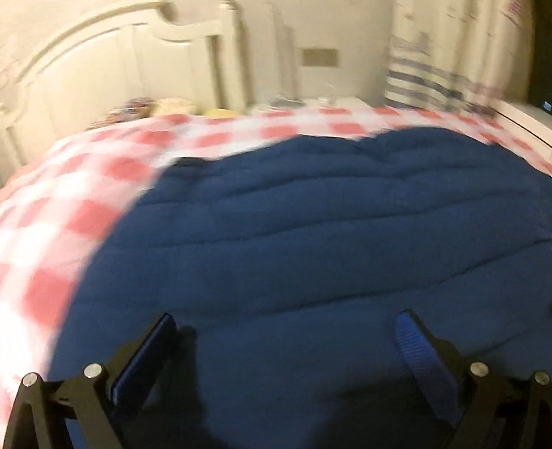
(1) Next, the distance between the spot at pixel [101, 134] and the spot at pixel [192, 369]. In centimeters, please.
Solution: 48.4 centimeters
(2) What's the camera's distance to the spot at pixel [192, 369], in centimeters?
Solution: 9.7 centimeters
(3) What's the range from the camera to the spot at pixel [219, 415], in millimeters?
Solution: 82 millimeters
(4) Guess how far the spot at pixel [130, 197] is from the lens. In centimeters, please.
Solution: 29.6 centimeters
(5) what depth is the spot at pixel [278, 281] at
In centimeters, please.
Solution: 12.7 centimeters
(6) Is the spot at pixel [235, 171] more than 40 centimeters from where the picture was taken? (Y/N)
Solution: N
